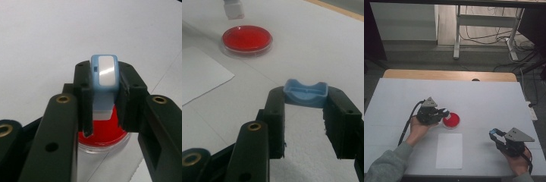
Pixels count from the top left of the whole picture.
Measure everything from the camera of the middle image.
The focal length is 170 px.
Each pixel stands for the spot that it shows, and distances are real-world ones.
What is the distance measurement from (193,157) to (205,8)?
39.4cm

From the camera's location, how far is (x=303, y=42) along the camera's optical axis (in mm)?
287

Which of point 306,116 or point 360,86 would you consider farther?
point 360,86

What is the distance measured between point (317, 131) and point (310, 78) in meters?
0.083

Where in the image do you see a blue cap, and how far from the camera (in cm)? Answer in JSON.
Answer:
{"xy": [306, 92], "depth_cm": 8.2}

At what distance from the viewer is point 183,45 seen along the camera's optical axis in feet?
0.885

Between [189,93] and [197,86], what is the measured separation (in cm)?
1.3

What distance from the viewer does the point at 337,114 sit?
74mm

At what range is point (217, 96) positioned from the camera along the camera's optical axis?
0.197 metres

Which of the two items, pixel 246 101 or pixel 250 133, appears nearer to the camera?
pixel 250 133

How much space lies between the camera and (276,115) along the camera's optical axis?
2.91 inches

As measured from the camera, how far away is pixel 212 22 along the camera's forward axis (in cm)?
32.9

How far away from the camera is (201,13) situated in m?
0.355

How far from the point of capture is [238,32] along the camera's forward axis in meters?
0.278

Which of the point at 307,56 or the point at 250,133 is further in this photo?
the point at 307,56

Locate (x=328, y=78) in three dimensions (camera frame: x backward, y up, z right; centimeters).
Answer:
(-22.4, 1.8, 7.8)

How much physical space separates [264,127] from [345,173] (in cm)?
11.0

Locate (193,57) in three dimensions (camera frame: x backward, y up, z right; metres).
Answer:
(-0.249, 0.049, -0.114)
